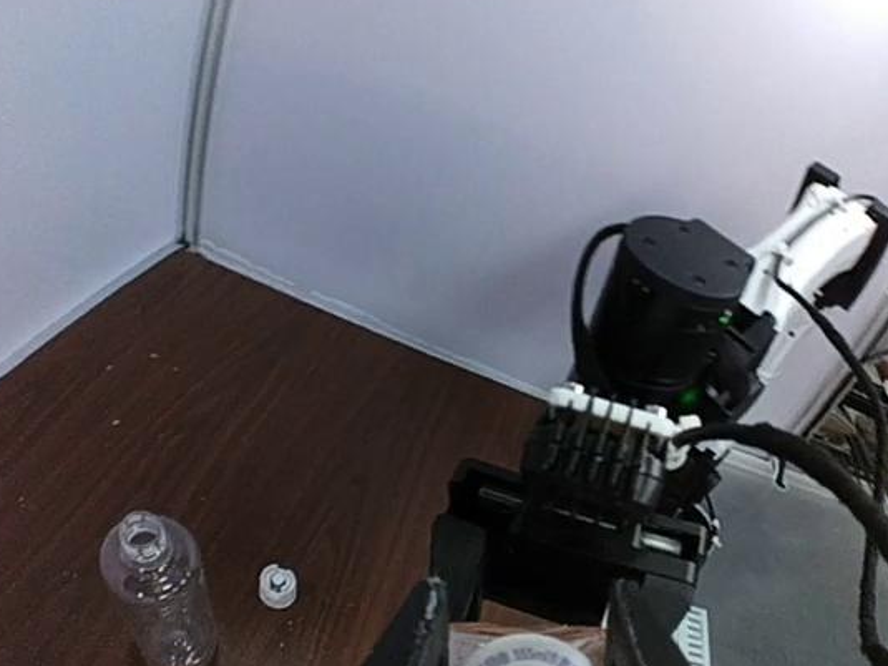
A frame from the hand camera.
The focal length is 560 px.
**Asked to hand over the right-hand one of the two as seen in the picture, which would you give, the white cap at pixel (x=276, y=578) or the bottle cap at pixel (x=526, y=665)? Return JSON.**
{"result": "the bottle cap"}

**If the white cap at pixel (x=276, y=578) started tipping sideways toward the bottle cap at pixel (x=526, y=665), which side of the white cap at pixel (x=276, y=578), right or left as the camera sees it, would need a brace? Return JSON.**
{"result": "right"}

